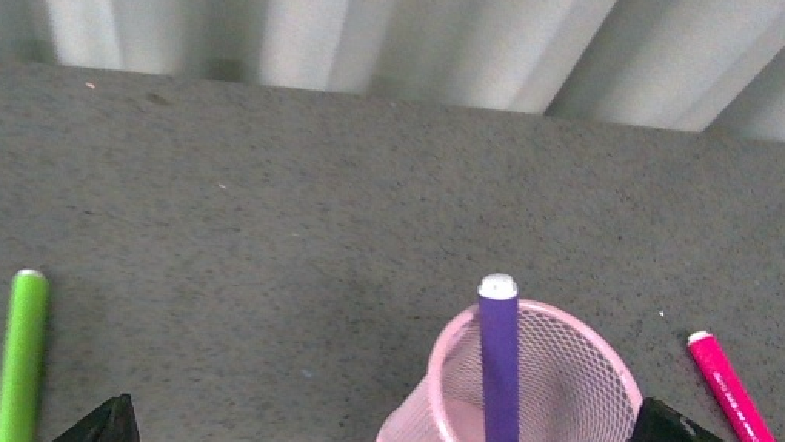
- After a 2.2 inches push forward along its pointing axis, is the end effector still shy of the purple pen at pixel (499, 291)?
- Yes
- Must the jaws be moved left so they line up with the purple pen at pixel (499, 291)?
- No
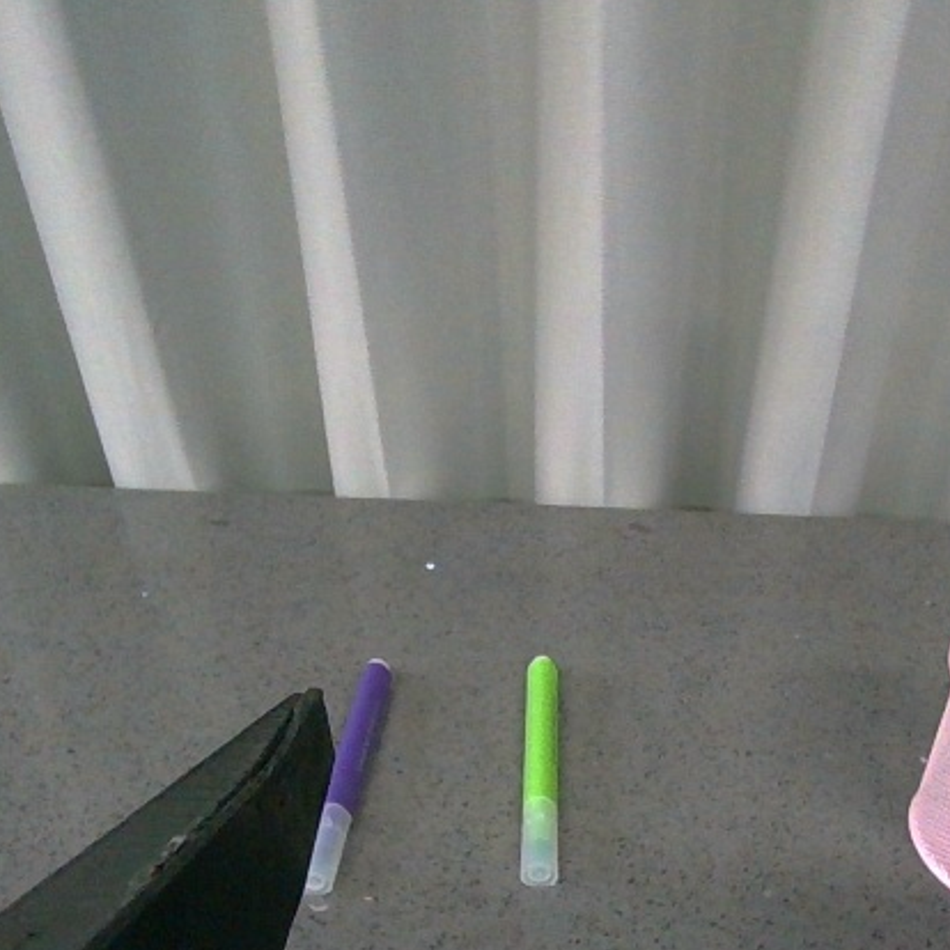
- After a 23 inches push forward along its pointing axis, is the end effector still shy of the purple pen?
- No
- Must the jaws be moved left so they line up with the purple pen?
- Yes
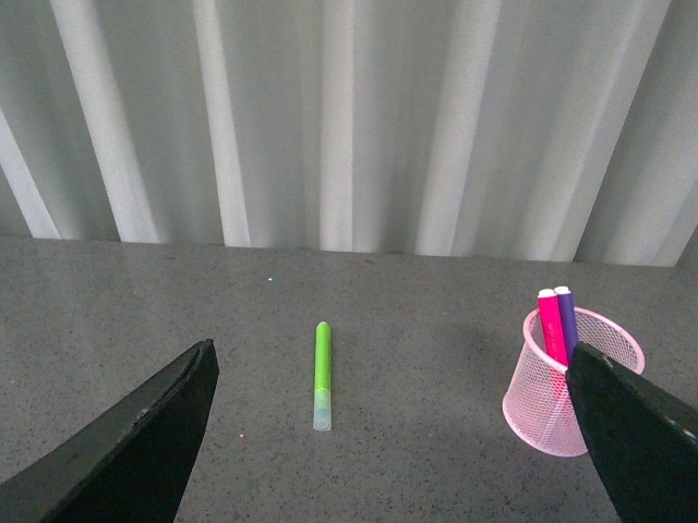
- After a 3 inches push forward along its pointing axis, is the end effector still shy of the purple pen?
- Yes
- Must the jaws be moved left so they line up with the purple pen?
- No
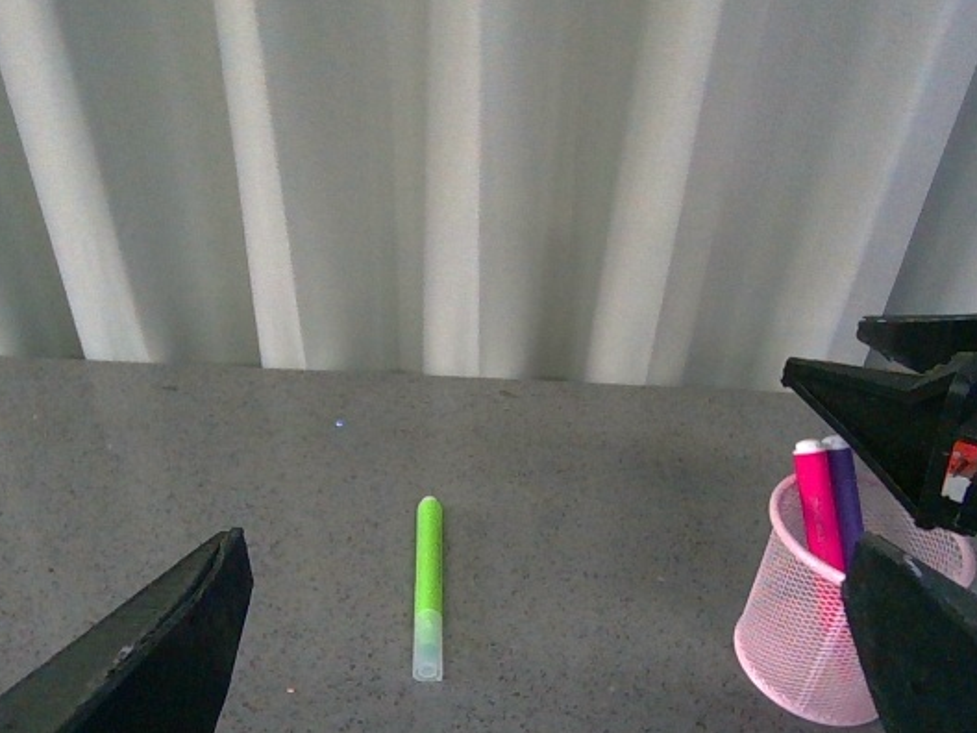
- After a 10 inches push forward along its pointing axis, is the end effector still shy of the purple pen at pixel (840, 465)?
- No
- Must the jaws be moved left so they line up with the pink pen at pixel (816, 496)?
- No
